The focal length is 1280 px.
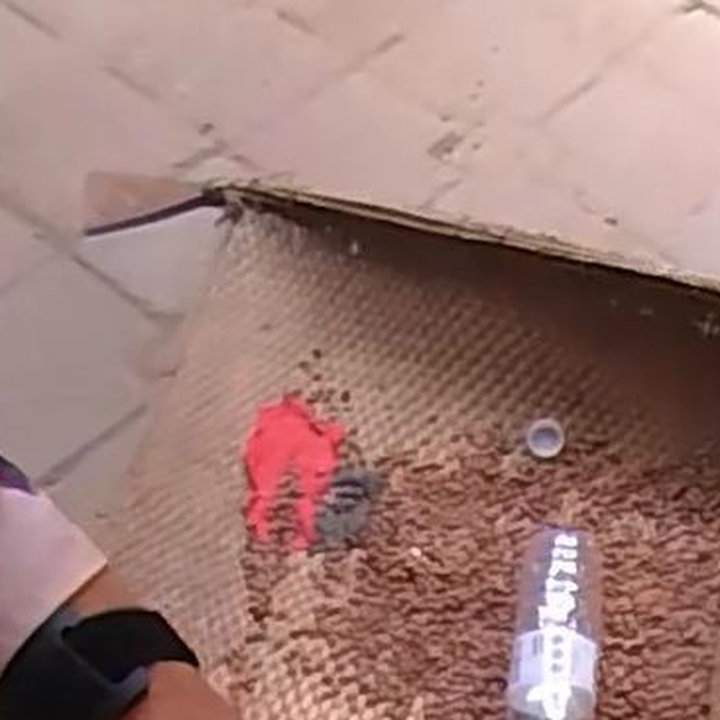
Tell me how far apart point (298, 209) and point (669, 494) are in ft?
1.410

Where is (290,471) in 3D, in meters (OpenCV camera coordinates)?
(-0.060, 0.096, 1.099)

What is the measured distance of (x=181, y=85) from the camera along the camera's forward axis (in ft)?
4.865

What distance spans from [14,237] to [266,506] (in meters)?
0.443

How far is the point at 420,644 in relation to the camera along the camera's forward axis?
39.21 inches

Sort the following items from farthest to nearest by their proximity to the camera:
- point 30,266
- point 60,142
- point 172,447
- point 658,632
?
point 60,142 > point 30,266 > point 172,447 > point 658,632

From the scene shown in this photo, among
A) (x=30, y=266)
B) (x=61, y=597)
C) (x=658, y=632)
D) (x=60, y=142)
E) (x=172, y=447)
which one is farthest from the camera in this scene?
(x=60, y=142)

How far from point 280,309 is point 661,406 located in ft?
1.193

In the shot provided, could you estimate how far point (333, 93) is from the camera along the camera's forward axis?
1.506 meters

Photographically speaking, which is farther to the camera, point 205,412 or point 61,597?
point 205,412

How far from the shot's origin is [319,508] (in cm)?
108.1

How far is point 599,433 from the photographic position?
112.4 cm

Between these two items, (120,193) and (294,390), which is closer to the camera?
(294,390)

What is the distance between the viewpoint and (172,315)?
1.264 metres

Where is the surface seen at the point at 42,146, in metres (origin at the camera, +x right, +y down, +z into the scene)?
(-0.350, -0.231, 1.492)

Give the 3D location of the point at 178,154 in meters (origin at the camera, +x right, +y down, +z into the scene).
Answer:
(-0.197, -0.220, 1.461)

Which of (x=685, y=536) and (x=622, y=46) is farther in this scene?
(x=622, y=46)

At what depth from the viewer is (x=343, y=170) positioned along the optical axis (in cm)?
140.0

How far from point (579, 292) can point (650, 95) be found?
0.477 m

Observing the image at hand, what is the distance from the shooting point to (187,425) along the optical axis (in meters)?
1.137

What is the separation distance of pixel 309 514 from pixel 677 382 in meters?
0.334

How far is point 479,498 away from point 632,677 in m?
0.208

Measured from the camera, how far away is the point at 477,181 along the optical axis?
4.554 feet
